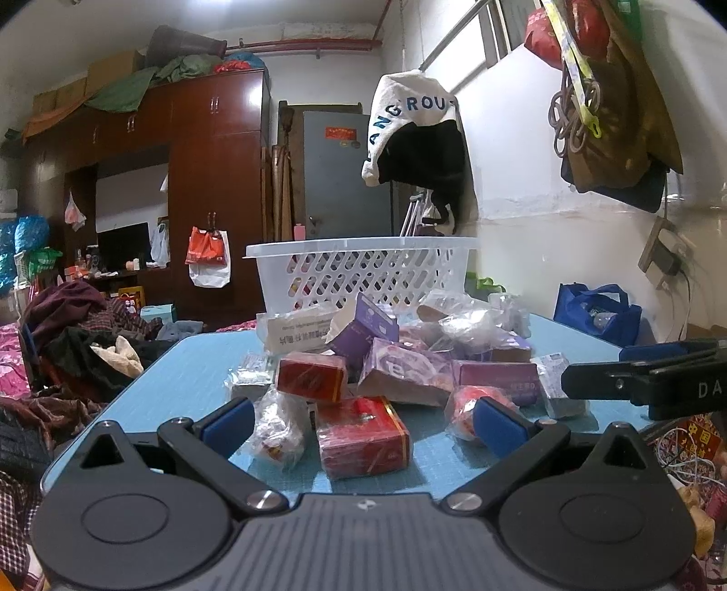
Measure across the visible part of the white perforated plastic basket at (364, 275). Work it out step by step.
Real span ≈ 25.0 cm
Opposite edges: (260, 279), (466, 267)
Span in pixels = √((466 - 260)² + (279 - 267)²) = 206 px
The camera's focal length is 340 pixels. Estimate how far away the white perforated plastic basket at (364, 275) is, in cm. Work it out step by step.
Distance = focal length · real span / span in pixels = 340 · 25.0 / 206 = 41.3 cm
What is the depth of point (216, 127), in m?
2.157
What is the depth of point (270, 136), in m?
2.684
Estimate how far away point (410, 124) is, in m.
1.350
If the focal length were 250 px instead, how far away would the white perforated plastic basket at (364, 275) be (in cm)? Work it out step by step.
Distance = focal length · real span / span in pixels = 250 · 25.0 / 206 = 30.3 cm
